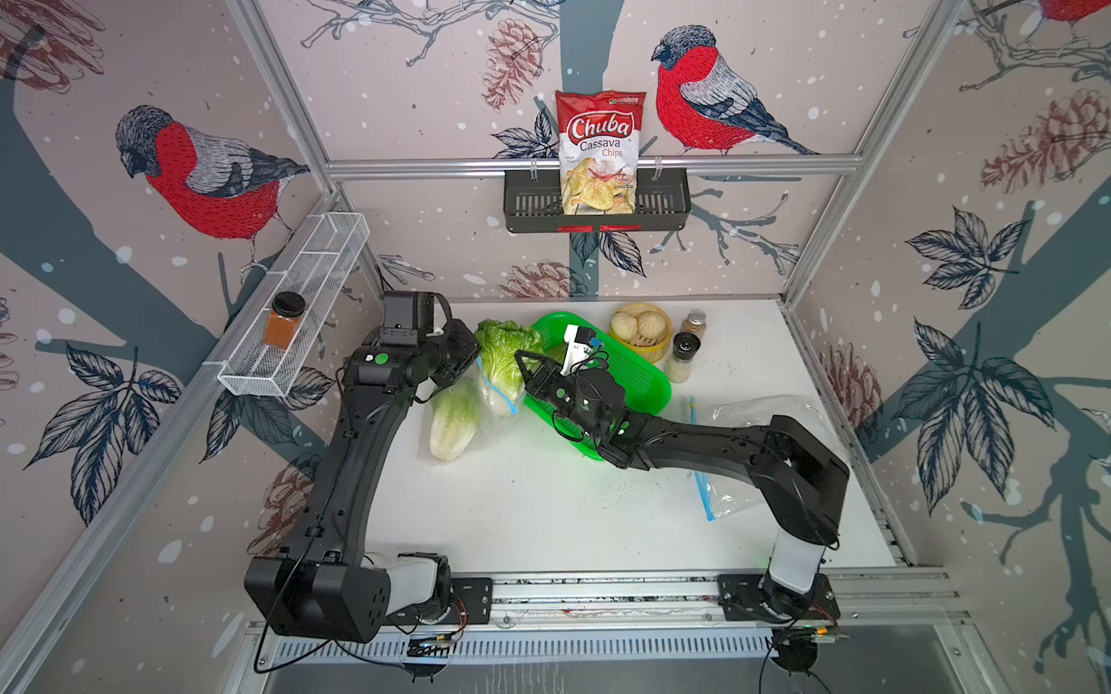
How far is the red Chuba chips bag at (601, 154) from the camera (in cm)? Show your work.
Edges: (601, 92), (601, 215)
Actual size ≈ 24.5 cm
Size in the image = 215 - 92 = 123 px
Focal length ≈ 420 px
Distance from the camera = focal length × actual size / size in the image = 420 × 24.5 / 123 = 83.7 cm
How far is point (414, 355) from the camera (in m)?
0.531
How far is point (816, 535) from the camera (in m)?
0.472
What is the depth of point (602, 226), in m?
0.925
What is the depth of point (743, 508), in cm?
84.7
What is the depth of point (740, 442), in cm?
51.6
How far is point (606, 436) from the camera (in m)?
0.644
